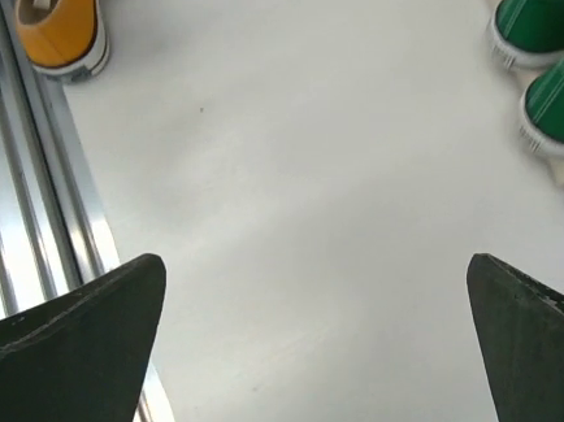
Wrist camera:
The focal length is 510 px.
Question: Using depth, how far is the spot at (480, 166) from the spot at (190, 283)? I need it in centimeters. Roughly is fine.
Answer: 24

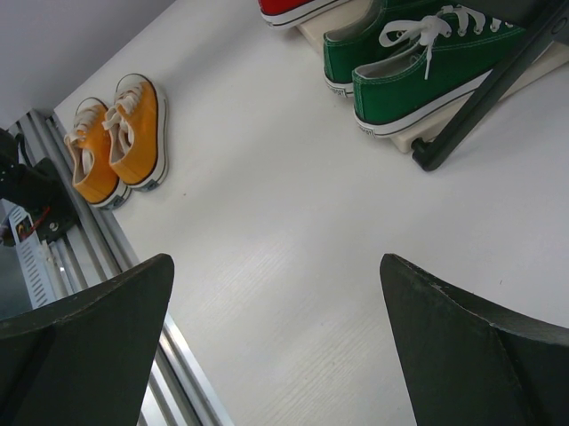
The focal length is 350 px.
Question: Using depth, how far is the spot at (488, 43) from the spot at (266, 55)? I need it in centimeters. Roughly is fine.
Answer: 34

